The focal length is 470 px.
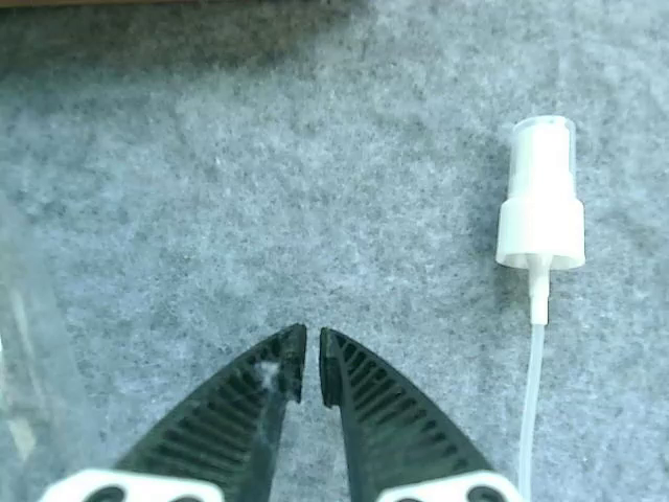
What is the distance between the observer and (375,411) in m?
0.095

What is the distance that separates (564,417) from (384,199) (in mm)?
82

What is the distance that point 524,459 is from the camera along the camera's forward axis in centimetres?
13.4

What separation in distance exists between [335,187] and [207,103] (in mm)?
45

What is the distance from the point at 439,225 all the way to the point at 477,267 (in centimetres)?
1.7

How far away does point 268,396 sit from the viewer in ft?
0.321

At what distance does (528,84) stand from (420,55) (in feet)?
0.115

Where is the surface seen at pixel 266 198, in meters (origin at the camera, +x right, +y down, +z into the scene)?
(-0.023, -0.015, 0.136)

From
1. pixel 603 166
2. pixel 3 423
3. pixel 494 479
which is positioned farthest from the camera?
pixel 603 166

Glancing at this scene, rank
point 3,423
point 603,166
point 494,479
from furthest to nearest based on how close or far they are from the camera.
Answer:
point 603,166 > point 3,423 > point 494,479

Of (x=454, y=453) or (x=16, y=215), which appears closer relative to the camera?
(x=454, y=453)

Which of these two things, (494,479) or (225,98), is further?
(225,98)

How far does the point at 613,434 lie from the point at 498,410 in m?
0.035

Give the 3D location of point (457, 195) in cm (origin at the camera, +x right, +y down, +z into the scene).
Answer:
(3.3, -1.7, 14.2)

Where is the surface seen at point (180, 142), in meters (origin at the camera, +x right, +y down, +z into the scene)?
(-0.048, -0.031, 0.136)

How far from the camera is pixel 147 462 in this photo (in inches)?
3.14

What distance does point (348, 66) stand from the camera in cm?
14.4

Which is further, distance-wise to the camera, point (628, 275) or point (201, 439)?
point (628, 275)

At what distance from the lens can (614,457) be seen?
0.447ft

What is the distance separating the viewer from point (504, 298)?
0.139 metres

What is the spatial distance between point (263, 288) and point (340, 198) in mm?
34

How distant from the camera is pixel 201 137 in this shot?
0.449 ft

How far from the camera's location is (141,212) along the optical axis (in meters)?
0.133
